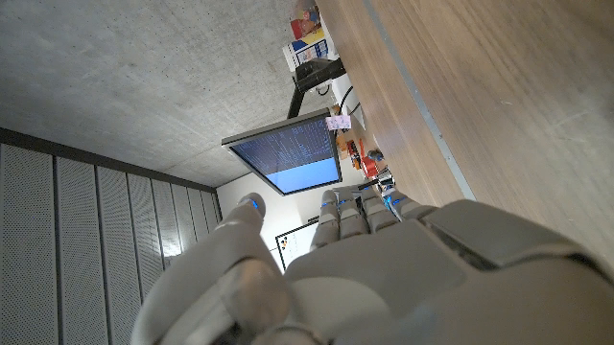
[INFO] the point at (100, 165) depth (inches): 56.5
[INFO] depth at the point at (277, 106) (inches): 64.7
[INFO] the point at (543, 217) distance from viewpoint (inches): 6.1
[INFO] viewer distance to the point at (493, 45) (inches): 5.8
[INFO] the point at (367, 128) camera distance (inches): 31.6
[INFO] the point at (165, 79) distance from lens (inches): 44.1
